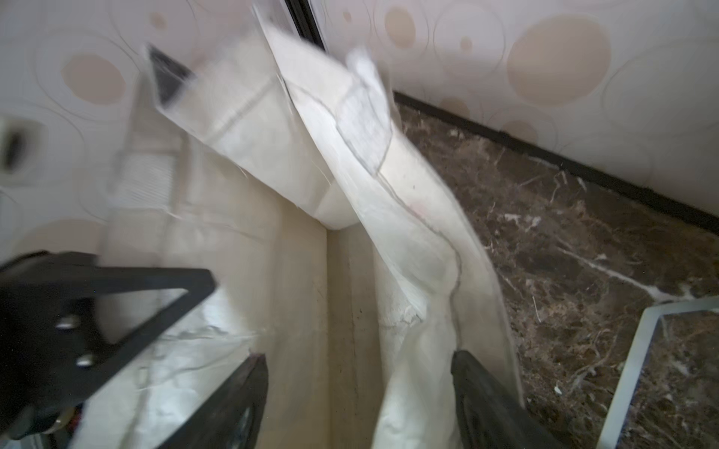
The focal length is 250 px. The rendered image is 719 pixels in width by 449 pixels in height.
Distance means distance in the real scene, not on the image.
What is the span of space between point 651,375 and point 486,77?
0.381 m

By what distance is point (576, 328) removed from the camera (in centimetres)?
28.4

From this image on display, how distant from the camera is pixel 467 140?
0.404 m

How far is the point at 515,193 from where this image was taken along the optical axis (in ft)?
1.165

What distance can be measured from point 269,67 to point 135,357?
0.577 ft

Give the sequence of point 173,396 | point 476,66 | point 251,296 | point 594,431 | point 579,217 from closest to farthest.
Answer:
1. point 173,396
2. point 251,296
3. point 594,431
4. point 579,217
5. point 476,66

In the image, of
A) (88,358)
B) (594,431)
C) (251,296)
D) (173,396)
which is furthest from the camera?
(594,431)

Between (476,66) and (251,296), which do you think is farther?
(476,66)

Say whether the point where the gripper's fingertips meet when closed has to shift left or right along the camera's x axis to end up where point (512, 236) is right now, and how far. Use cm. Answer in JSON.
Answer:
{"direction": "right", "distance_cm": 20.5}

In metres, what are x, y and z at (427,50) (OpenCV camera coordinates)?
(0.108, -0.254, 0.396)

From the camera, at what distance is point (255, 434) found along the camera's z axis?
0.084m

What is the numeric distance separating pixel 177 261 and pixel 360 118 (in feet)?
0.457

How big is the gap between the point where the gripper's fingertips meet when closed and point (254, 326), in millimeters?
132

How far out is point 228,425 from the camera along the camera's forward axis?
68mm

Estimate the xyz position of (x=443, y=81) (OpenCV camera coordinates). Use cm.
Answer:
(14.0, -22.1, 42.0)

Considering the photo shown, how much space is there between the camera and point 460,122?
1.398 ft

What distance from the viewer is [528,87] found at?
34.1 cm

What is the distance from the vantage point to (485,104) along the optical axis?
0.402m

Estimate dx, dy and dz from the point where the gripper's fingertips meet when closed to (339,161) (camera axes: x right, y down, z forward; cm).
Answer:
(-1.1, -8.5, 5.5)

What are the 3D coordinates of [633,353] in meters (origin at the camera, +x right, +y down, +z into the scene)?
(0.289, 0.129, 0.263)

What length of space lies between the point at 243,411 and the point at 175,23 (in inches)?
19.68

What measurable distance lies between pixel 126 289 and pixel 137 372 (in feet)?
0.176

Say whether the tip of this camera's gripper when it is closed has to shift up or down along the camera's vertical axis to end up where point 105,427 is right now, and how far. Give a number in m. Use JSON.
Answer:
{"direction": "down", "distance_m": 0.059}

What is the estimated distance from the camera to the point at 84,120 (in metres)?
0.343

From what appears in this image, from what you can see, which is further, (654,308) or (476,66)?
(476,66)

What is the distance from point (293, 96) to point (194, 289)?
0.130 metres
